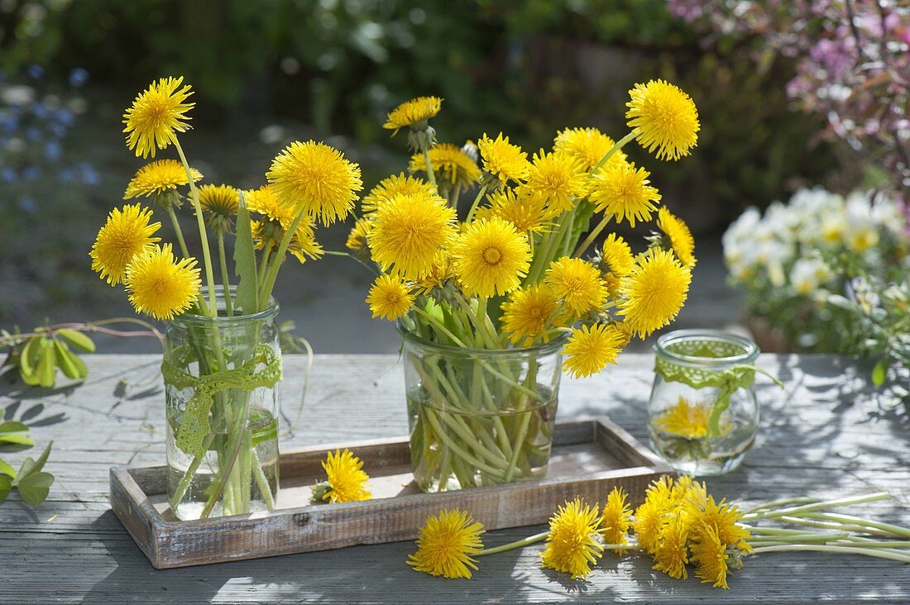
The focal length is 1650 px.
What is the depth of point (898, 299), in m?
1.175
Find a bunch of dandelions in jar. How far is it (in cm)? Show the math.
Pixel: (218, 296)
Opposite edges: (182, 81), (222, 514)
Span in the image = √((222 − 182)² + (514 − 81)²) = 435 px
Real span ≈ 23.1 cm
Distance = focal length × real span ÷ span in the image = 1650 × 23.1 ÷ 435 = 87.6 cm
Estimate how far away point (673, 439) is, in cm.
100.6
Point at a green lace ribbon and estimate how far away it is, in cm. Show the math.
Pixel: (710, 375)
Opposite edges: (658, 355), (782, 387)
Span in the image = √((782 − 658)² + (387 − 355)²) = 128 px
Real span ≈ 7.7 cm
Distance = focal length × real span ÷ span in the image = 1650 × 7.7 ÷ 128 = 99.3 cm
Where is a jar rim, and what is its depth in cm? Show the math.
Pixel: (473, 351)
Opposite edges: (402, 340), (561, 350)
Span in the image = √((561 − 402)² + (350 − 340)²) = 159 px
Real span ≈ 8.7 cm
Distance = focal length × real span ÷ span in the image = 1650 × 8.7 ÷ 159 = 90.3 cm
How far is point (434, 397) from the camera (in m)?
0.910
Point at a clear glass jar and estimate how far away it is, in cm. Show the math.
Pixel: (223, 412)
Opposite edges: (219, 516), (223, 292)
Span in the image = √((223 − 219)² + (516 − 292)²) = 224 px
Real span ≈ 12.0 cm
Distance = focal length × real span ÷ span in the image = 1650 × 12.0 ÷ 224 = 88.4 cm
